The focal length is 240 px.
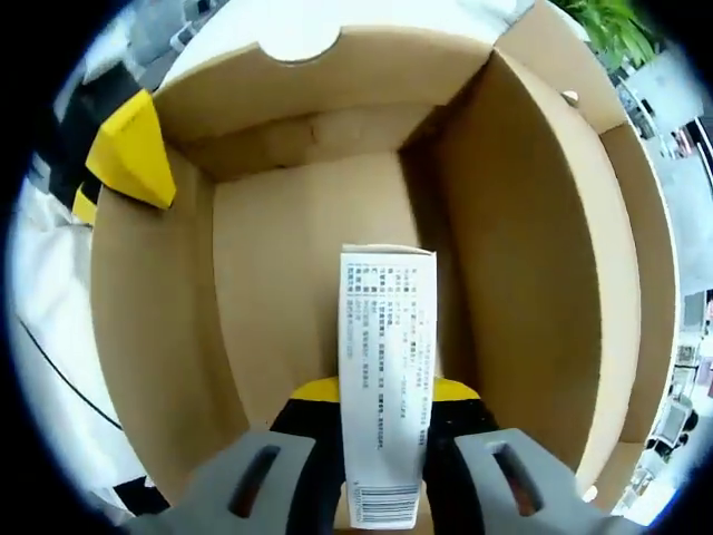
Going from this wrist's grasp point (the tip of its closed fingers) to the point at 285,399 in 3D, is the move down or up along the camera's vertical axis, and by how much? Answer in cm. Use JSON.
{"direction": "down", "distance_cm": 2.0}

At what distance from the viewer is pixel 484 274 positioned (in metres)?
0.111

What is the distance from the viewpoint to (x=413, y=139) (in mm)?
127

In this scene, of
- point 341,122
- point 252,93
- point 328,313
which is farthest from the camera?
point 328,313

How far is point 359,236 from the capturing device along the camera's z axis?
0.130 meters

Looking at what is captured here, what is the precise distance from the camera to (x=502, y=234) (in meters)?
0.090

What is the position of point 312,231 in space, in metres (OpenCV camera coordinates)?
(-0.035, -0.023, 0.128)

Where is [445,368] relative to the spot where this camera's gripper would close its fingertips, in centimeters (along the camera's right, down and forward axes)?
(3.1, 0.3, 0.0)

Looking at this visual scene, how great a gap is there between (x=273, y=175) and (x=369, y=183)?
61mm

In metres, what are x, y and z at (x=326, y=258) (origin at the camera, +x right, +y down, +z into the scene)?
(-0.026, -0.008, 0.127)

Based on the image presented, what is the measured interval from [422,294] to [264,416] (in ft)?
0.414

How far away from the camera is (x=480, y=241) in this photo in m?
0.108

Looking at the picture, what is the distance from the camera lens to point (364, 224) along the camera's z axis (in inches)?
5.15

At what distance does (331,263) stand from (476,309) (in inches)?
3.35

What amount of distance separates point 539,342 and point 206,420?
0.510 feet

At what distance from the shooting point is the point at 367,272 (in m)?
0.068

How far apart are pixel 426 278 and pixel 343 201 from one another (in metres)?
0.083

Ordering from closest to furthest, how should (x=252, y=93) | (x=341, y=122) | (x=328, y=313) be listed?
(x=252, y=93)
(x=341, y=122)
(x=328, y=313)

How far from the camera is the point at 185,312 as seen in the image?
0.289 ft

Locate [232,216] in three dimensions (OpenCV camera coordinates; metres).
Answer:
(-0.089, -0.034, 0.124)

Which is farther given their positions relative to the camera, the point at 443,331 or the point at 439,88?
the point at 443,331

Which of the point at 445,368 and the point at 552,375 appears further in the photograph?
the point at 445,368

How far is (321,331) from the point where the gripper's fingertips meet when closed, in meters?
0.047

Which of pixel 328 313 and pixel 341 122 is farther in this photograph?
pixel 328 313

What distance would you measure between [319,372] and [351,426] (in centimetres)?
6.6

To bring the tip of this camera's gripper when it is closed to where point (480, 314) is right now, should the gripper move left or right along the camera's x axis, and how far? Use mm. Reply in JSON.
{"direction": "right", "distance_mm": 47}

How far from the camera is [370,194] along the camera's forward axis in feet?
0.436
